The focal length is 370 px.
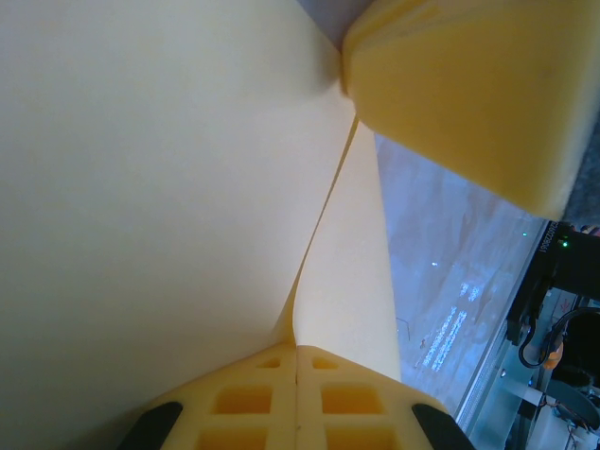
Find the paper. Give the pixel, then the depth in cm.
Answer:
(186,187), 6.0 cm

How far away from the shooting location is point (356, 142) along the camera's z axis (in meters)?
0.091

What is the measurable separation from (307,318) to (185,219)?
0.153 ft

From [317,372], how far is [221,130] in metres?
0.050

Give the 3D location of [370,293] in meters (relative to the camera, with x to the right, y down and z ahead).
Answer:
(0.022, 0.022, 0.118)

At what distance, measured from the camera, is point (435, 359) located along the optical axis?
0.641 feet

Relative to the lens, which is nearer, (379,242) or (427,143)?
(427,143)

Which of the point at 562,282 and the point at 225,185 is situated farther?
the point at 562,282

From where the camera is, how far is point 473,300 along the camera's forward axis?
0.224m

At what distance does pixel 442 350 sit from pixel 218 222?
0.580 ft

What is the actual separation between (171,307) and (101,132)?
3.1 cm

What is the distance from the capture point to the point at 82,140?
4.7cm

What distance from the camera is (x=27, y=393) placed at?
0.050 meters

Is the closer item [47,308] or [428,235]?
[47,308]

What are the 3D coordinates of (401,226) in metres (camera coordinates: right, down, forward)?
(0.033, 0.000, 0.122)

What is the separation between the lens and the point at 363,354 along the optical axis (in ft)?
0.413

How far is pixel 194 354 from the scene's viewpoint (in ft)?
0.230

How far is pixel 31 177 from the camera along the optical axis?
1.71 inches
